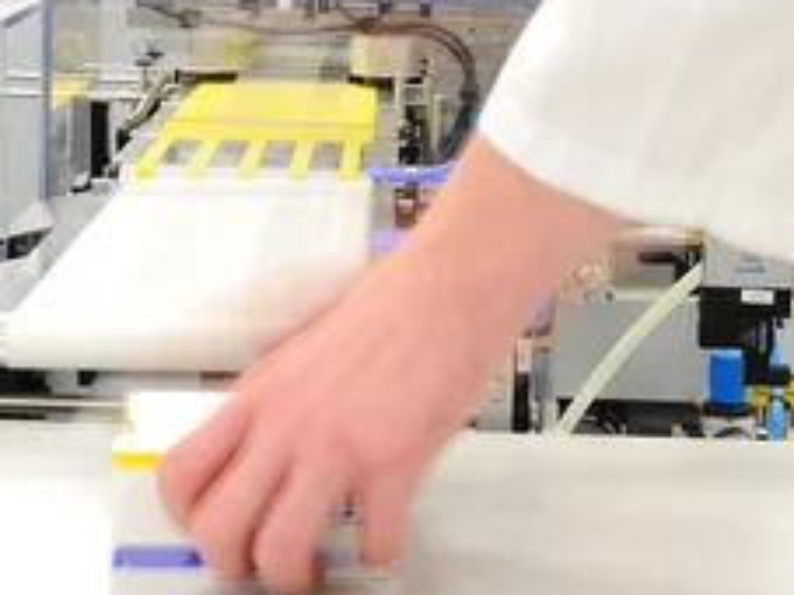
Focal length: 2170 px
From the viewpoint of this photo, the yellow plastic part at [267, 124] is 2.51 m away.
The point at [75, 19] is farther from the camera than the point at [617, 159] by 1.20 m.
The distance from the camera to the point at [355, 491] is 1.66 m.
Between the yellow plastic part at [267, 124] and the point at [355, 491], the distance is 0.90 m.
